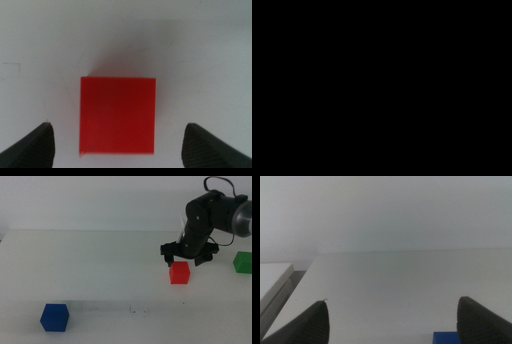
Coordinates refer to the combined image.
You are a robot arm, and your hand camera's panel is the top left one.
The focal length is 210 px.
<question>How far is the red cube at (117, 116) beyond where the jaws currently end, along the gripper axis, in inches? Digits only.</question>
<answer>1.1</answer>
